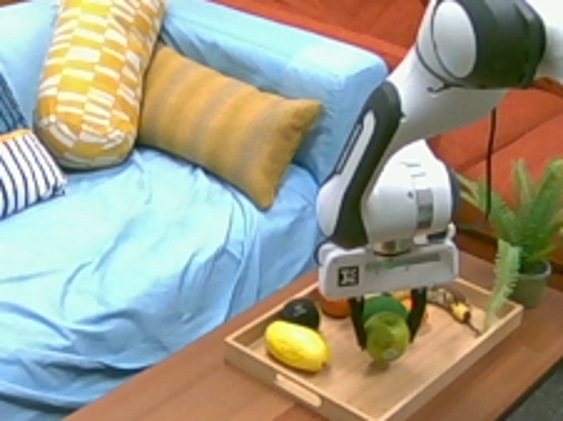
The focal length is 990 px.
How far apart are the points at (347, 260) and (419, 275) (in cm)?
11.2
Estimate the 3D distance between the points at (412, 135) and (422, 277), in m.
0.36
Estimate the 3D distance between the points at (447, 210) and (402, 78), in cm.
21.4
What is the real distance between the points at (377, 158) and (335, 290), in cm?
31.1
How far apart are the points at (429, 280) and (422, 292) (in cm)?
2.5
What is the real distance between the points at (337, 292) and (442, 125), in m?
0.38
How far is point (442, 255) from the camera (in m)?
1.40
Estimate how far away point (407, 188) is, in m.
1.22
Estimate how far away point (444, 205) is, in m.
1.23
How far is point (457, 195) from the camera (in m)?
1.23
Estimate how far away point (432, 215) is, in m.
1.23
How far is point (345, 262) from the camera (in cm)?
138.0
